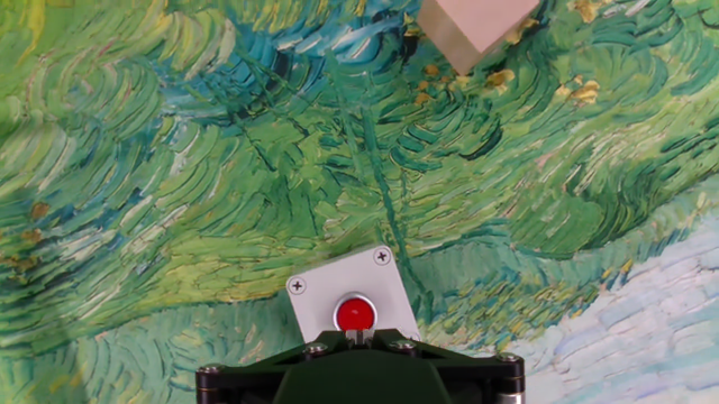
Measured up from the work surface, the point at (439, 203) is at zero inches.
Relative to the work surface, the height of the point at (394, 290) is three inches.
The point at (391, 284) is three inches above the work surface.
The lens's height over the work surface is sixteen inches.
